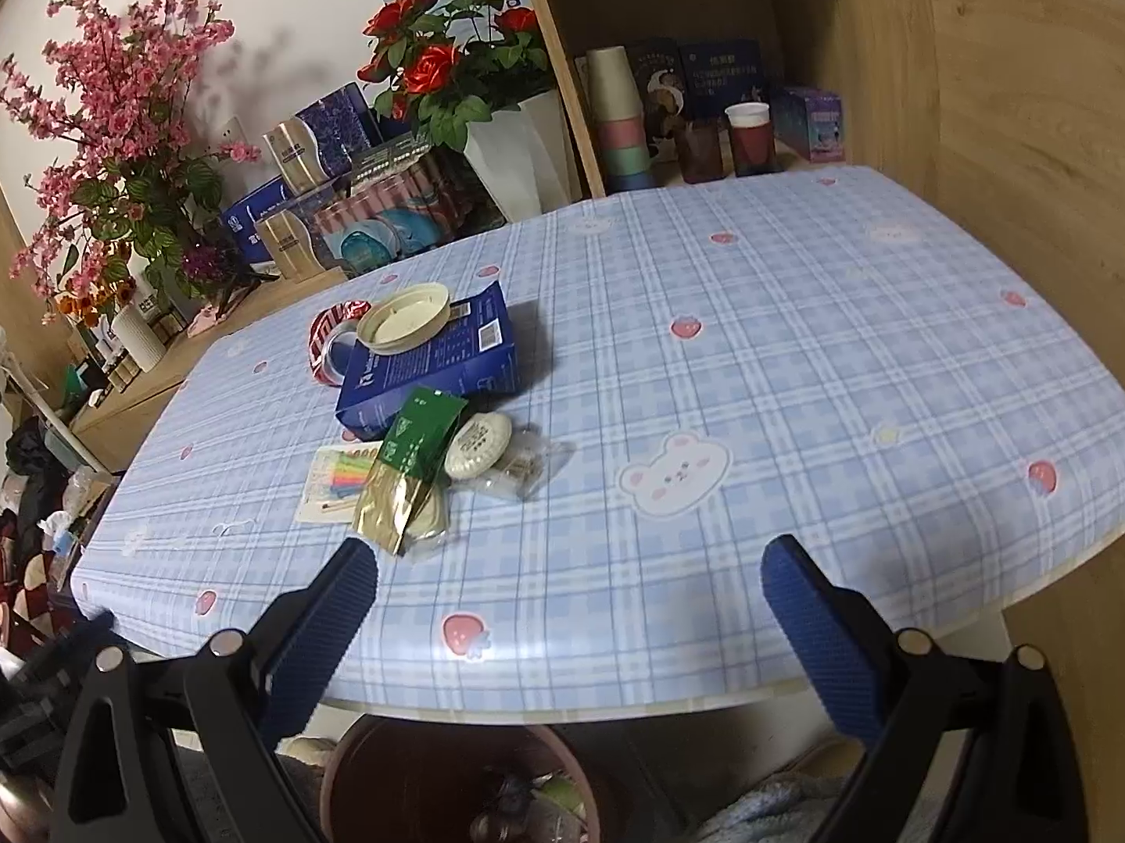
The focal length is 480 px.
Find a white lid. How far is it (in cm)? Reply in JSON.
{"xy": [481, 441], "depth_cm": 30.2}
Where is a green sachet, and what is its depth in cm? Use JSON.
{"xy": [407, 462], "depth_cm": 29.9}
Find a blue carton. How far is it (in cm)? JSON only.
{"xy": [473, 357], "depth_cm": 34.5}
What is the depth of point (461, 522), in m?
0.296
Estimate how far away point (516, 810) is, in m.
0.418
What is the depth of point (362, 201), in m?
0.625
